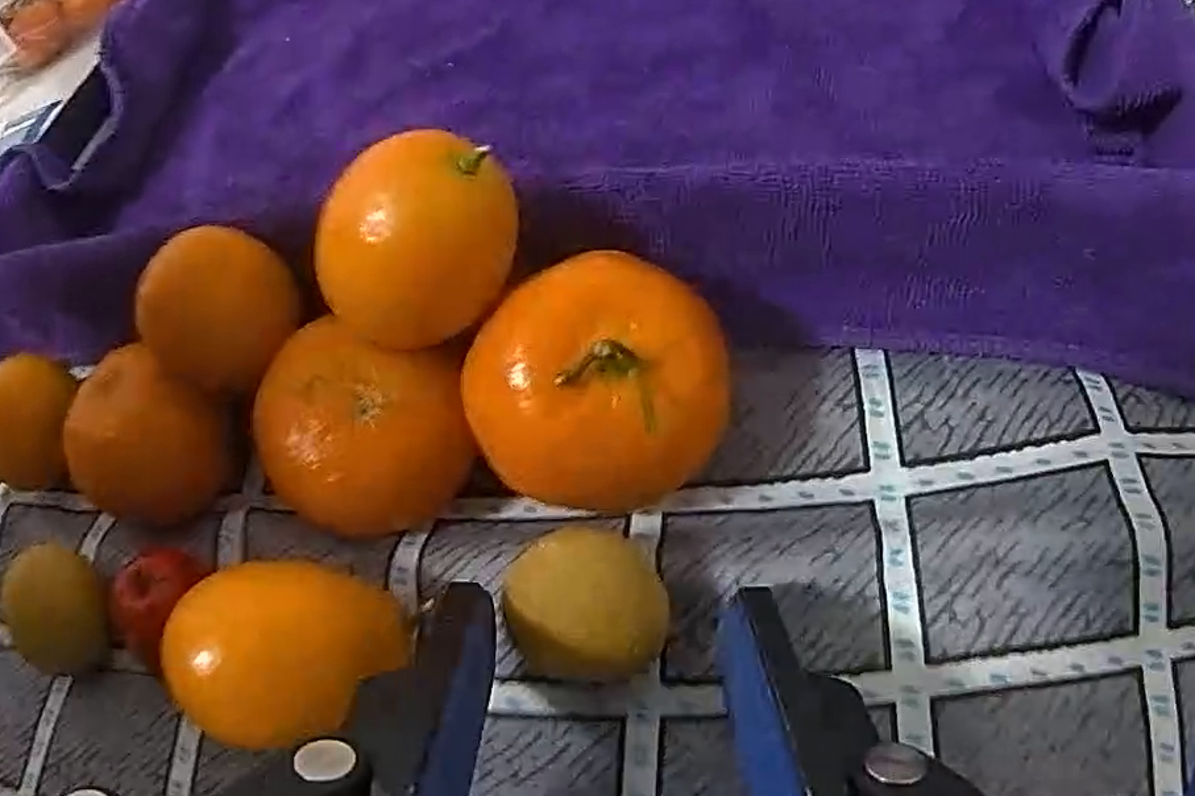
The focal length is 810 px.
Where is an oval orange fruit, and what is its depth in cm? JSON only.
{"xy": [600, 367], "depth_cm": 11.6}
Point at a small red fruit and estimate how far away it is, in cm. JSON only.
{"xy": [153, 580], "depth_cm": 13.2}
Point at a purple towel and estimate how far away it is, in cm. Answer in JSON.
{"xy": [878, 81], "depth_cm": 18.4}
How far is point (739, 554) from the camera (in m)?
0.132
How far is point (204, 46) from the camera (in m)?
0.261
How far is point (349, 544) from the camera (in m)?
0.146
